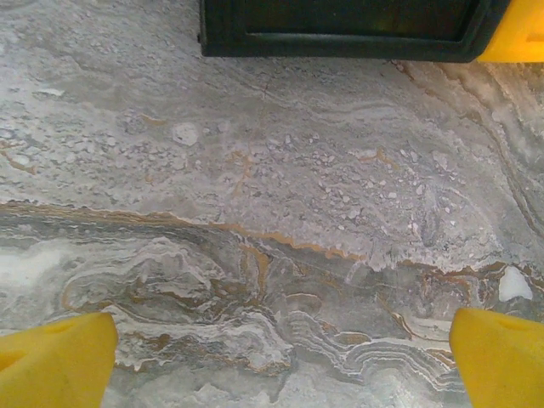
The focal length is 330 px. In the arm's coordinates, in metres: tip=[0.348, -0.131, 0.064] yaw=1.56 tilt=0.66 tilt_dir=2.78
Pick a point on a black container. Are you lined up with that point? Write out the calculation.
Black container: pixel (340, 38)
Where the gripper would land if lowered vertically: (251, 307)
Offset right in the picture ≈ 0.025 m
Offset up in the picture ≈ 0.100 m
Picture right, in the arm's axes = (cos(yaw), sin(yaw)) = (cos(1.56), sin(1.56)) = (0.011, 1.000)
Picture up, in the arm's axes = (-sin(yaw), cos(yaw)) = (-1.000, 0.011)
Move = offset right · picture right + offset up · picture up = 0.025 · (0.011, 1.000) + 0.100 · (-1.000, 0.011) = (-0.100, 0.026) m
Goal = tip + move = (0.348, -0.131) + (-0.100, 0.026) = (0.248, -0.105) m
Distance to move = √((-0.100)² + 0.026²) = 0.103 m
Lined up (within 0.02 m)? 0.103 ≥ 0.02, so no
